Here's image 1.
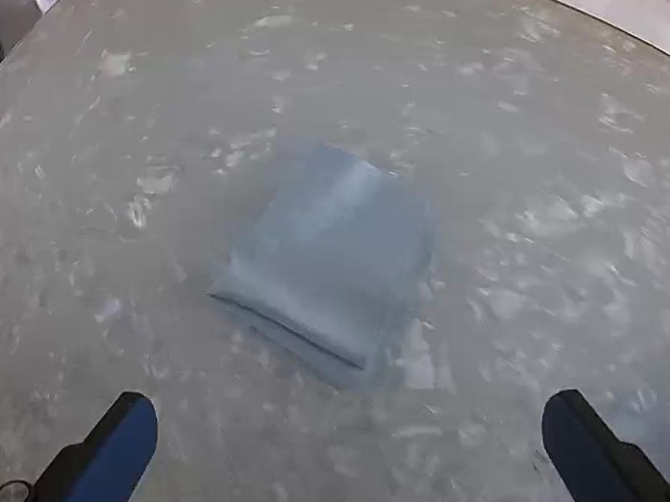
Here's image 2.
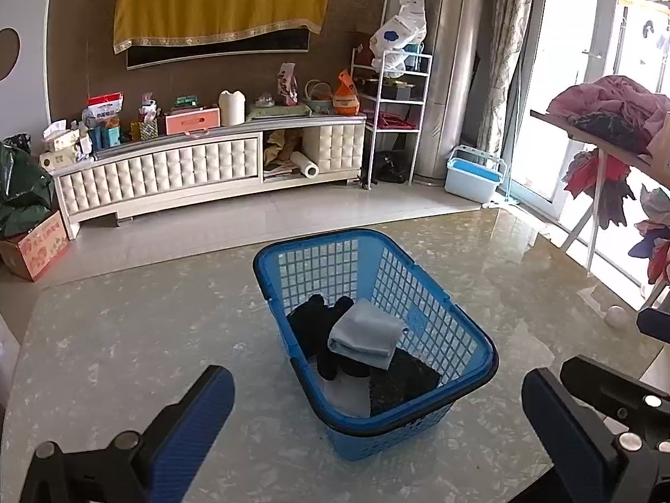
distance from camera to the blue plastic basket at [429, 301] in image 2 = 0.381 meters
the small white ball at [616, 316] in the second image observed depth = 0.545 meters
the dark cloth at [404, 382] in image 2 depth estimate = 0.317 meters
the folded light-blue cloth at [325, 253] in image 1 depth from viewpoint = 0.167 meters
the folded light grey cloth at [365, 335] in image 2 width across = 0.065 meters
